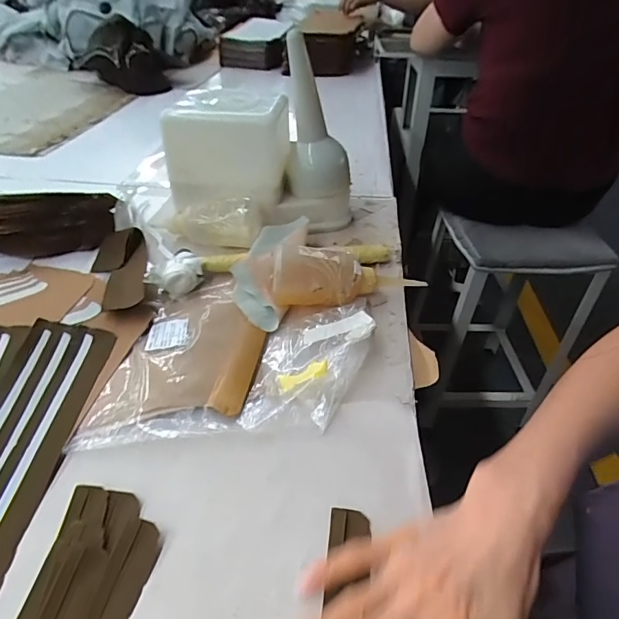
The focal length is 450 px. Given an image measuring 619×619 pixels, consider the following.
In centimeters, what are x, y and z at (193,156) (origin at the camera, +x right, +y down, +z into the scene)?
(-14.9, -19.7, 58.0)

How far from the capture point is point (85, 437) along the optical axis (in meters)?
0.376

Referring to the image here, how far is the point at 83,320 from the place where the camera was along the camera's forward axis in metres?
0.463

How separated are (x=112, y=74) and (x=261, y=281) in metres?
1.121

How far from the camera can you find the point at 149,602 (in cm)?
28.4

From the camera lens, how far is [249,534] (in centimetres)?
31.6

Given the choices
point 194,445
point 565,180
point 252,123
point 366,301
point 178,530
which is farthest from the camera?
point 565,180

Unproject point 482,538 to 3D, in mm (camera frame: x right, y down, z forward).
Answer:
(105, 139, 272)

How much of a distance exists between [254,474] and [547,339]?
146.3 cm

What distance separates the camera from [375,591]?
0.890 feet

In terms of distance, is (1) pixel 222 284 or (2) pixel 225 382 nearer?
(2) pixel 225 382

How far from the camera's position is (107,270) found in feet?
1.826

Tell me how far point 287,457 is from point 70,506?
0.536 ft

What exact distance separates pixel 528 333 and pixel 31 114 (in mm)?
1593

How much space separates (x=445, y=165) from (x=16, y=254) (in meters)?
0.879

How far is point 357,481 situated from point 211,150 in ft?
1.433

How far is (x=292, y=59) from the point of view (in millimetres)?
548

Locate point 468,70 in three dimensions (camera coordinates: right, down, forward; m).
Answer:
(0.445, -0.669, 1.258)

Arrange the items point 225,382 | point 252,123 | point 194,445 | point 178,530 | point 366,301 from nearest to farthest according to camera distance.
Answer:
1. point 178,530
2. point 194,445
3. point 225,382
4. point 366,301
5. point 252,123

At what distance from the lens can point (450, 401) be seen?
1217 millimetres

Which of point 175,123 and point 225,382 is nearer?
point 225,382

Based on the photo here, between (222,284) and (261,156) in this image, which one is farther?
(261,156)

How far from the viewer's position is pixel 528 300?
1.483 meters
